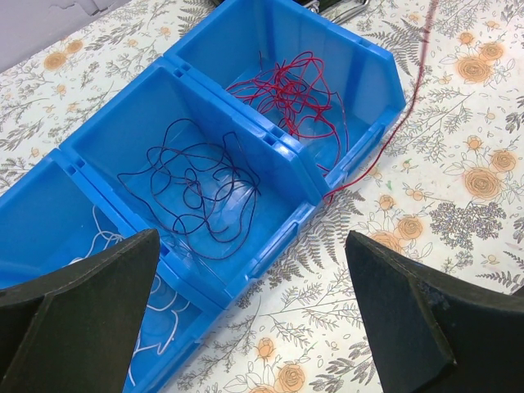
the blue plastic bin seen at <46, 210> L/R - Left.
